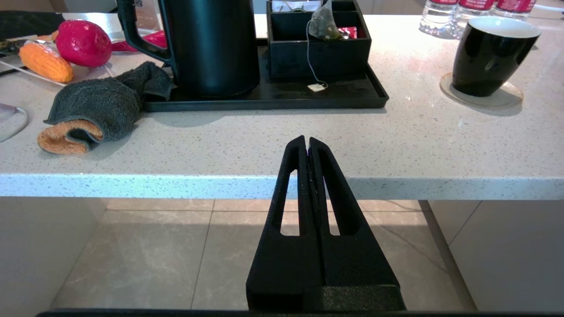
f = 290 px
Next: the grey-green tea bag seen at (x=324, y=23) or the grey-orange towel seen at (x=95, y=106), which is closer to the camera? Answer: the grey-orange towel
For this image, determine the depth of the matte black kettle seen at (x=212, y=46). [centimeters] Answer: 38.5 centimeters
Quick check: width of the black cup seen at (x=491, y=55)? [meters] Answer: 0.087 meters
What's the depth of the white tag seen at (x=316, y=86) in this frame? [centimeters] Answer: 46.0 centimeters
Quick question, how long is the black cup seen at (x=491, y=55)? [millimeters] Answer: 123 millimeters
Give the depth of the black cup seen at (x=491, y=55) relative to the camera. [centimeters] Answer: 40.3 centimeters
